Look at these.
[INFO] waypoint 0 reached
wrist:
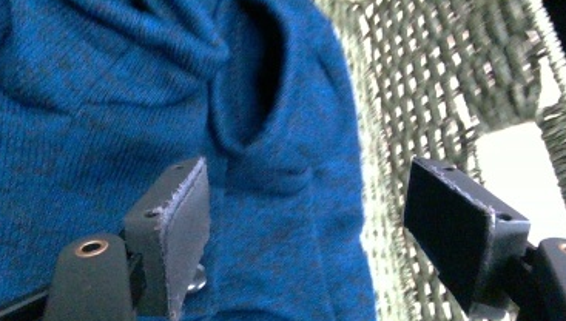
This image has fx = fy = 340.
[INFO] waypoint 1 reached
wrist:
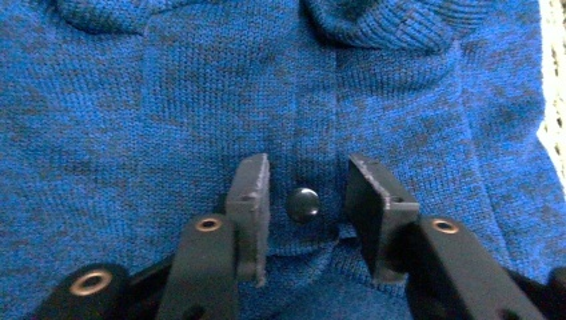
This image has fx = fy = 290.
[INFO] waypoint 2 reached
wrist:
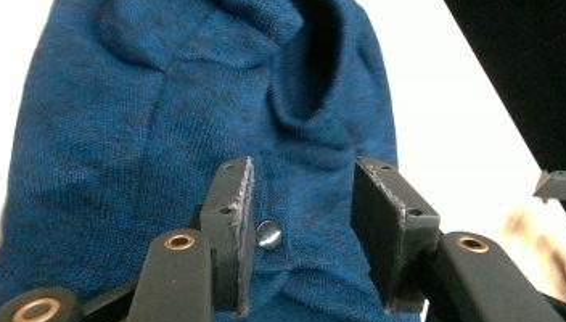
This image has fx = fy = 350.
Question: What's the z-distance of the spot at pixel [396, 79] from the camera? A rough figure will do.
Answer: Roughly 11 inches.

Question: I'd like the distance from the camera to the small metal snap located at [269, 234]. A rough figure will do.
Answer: 7 inches from the camera.

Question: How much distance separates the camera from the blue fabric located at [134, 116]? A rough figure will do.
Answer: Approximately 6 inches.

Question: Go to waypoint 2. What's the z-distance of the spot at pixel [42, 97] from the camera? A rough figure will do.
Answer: It's 5 inches away.

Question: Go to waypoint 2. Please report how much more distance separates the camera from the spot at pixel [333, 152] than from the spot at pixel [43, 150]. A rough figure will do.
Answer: It's 3 inches farther away.

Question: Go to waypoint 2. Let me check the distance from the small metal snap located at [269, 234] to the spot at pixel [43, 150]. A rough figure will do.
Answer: My estimate is 4 inches.

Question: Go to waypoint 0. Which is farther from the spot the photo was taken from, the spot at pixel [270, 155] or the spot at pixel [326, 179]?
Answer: My answer is the spot at pixel [326, 179].

